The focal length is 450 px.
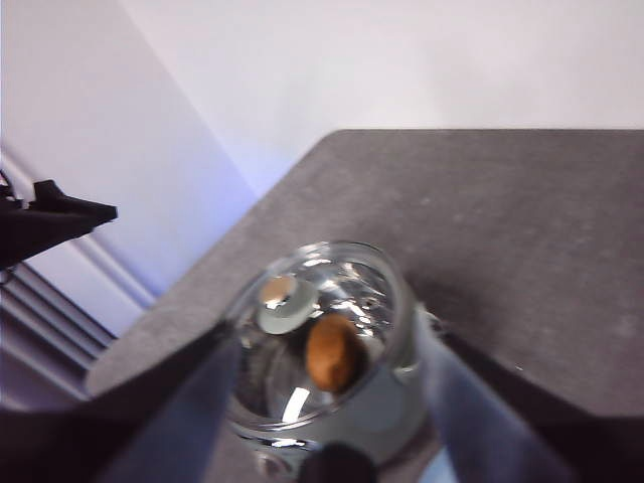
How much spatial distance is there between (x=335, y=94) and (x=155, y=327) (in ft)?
2.101

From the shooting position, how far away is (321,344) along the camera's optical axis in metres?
0.498

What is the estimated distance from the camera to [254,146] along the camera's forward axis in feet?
4.917

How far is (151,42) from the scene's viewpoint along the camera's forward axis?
4.670 ft

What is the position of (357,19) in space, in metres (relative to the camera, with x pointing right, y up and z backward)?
(0.052, 0.414, -0.854)

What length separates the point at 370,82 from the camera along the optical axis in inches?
37.65

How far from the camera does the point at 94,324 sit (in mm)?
1469

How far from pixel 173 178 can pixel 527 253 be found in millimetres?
1246

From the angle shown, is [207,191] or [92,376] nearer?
[92,376]

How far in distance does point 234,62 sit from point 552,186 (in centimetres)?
89.3

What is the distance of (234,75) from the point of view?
1.262 meters

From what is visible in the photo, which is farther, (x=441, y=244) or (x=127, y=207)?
(x=127, y=207)

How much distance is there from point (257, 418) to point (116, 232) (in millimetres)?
1200

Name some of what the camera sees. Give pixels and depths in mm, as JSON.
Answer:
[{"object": "steamer", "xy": [372, 413], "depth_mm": 423}]

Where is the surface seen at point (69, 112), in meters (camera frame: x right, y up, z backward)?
(-0.737, 0.363, -1.293)

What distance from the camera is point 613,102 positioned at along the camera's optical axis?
0.667 metres

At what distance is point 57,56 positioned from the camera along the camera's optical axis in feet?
4.066

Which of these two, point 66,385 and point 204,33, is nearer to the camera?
point 204,33
